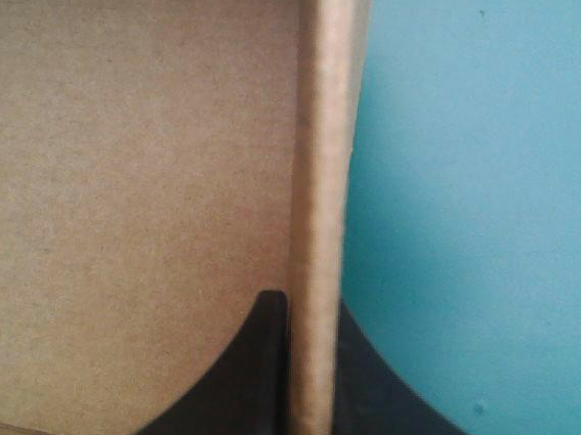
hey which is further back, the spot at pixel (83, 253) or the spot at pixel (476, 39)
Looks like the spot at pixel (476, 39).

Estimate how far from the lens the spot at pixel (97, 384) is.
It's roughly 18.5 centimetres from the lens.

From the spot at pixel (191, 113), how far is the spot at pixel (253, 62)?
2.6 centimetres

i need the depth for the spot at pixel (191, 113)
That's 16.6 centimetres.

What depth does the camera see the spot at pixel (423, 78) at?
Roughly 22.2 centimetres.

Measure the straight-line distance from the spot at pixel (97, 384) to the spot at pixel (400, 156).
Best guess: 15.2 centimetres.

